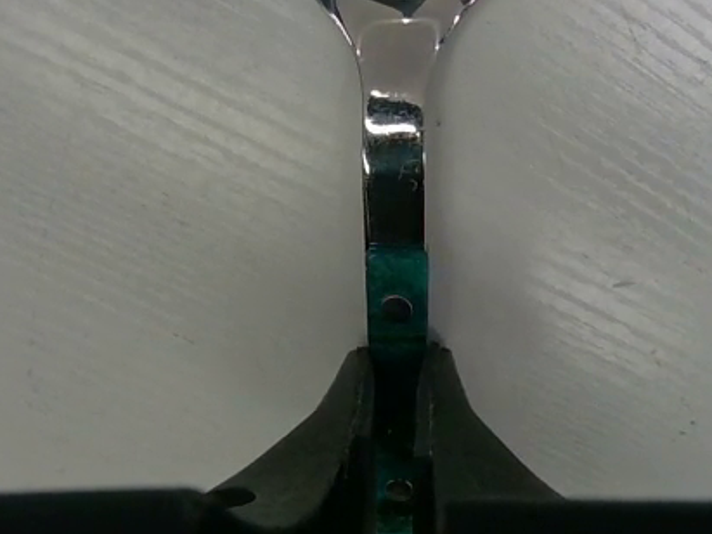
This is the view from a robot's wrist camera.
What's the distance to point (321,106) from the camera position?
12.8 cm.

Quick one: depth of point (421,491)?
The depth is 7.4 cm.

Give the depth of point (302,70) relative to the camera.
I'd estimate 12.6 cm.

